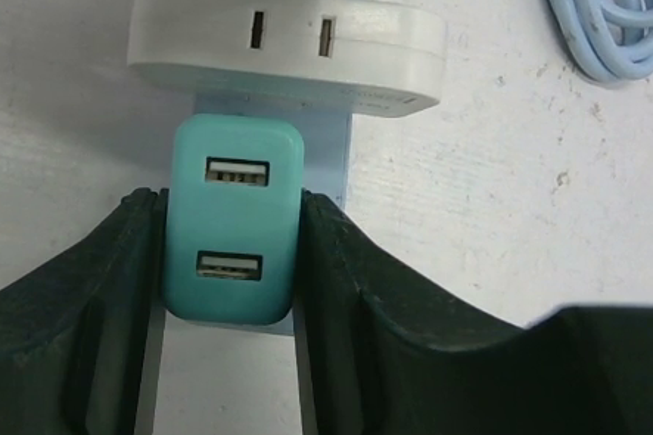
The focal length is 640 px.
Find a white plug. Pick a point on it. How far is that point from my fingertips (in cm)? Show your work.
Where the fingertips would meet: pixel (228, 204), depth ≈ 14.9 cm
White plug: pixel (295, 49), depth ≈ 12.2 cm
Forward = object depth − fingertip depth = 12.2 − 14.9 = -2.7 cm
Right of the fingertips ≈ 1.3 cm
Down from the fingertips ≈ -3.3 cm
Total distance = √(forward² + right² + down²) = √((-2.7)² + 1.3² + (-3.3)²) = 4.5 cm
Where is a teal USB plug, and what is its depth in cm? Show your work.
Location: (235, 193)
Edge pixels: (224, 322), (241, 117)
Size in pixels = √((241 − 224)² + (322 − 117)²) = 206 px
Real size ≈ 4.0 cm
Depth = focal length × real size ÷ size in pixels = 640 × 4.0 ÷ 206 = 12.4 cm
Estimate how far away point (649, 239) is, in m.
0.26
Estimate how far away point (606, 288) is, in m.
0.25
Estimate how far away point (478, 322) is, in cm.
7.6
